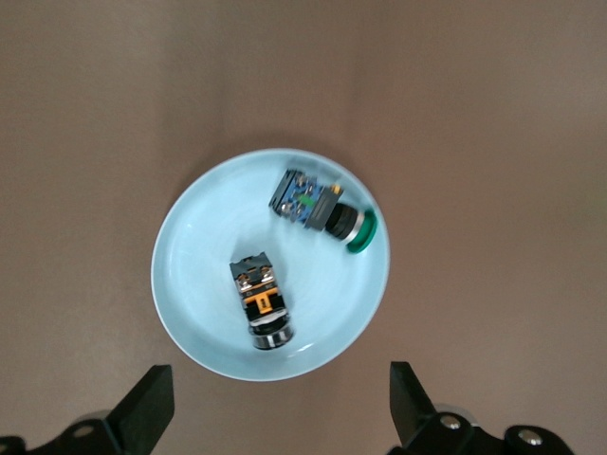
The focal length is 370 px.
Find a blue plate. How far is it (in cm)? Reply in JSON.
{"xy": [220, 223], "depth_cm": 27.7}
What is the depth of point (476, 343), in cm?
38.4
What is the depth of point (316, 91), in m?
0.280
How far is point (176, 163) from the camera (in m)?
0.261
